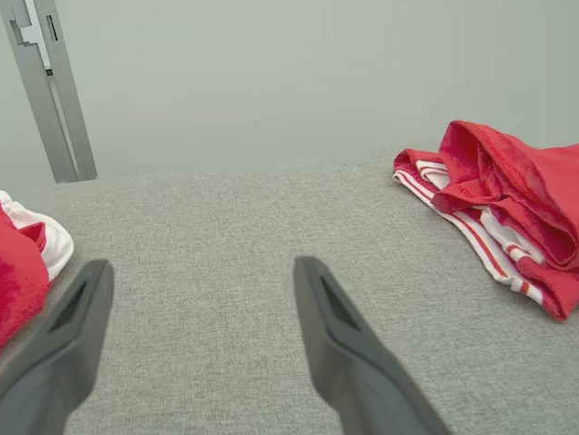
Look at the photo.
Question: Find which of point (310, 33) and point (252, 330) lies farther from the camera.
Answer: point (310, 33)

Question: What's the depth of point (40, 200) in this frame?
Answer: around 16 inches

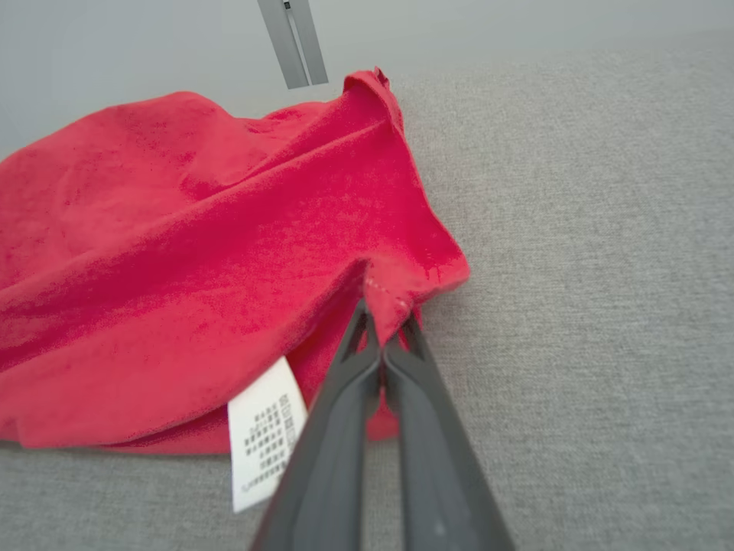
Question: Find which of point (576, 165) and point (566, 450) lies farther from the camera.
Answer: point (576, 165)

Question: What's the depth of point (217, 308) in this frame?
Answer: around 6 inches

